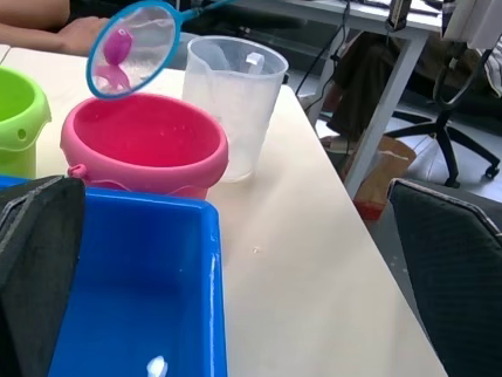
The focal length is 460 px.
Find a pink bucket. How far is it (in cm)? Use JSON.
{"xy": [155, 144], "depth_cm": 38.7}
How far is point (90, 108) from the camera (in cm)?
33.8
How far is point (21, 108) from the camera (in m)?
0.36
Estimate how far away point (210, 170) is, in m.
0.31
